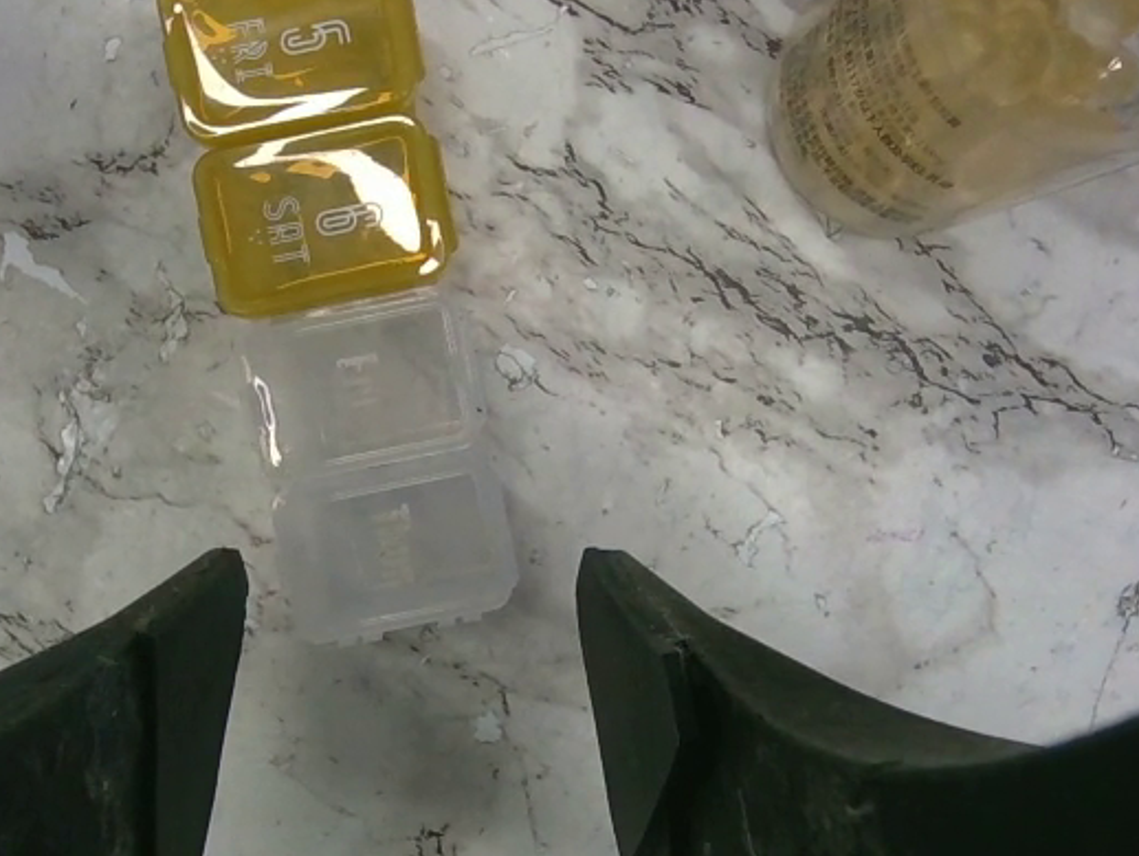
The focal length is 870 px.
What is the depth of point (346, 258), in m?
0.14
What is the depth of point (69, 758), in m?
0.08
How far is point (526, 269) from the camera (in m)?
0.17
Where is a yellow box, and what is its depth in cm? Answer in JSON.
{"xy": [286, 38], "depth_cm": 14.1}
